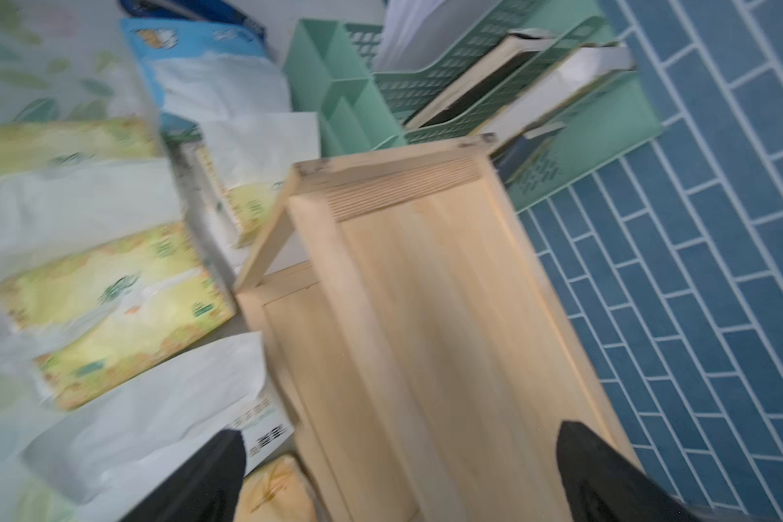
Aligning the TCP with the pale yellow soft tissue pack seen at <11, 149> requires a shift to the left.
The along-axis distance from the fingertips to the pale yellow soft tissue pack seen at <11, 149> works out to 198 millimeters.
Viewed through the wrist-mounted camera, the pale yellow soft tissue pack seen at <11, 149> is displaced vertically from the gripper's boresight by 41 millimeters up.
